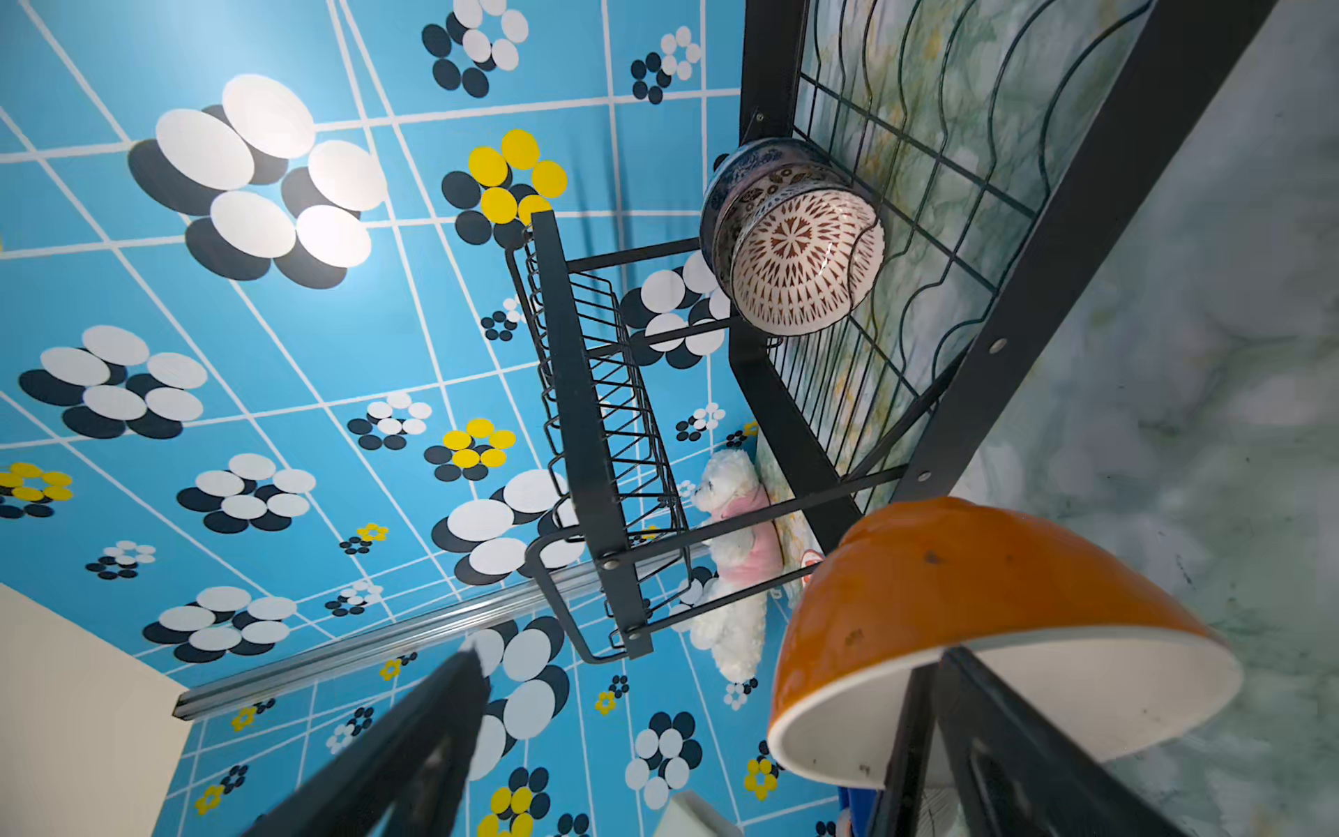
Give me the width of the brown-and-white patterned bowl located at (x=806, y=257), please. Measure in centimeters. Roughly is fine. 11 centimeters
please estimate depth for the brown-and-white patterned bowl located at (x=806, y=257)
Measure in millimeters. 348 millimeters
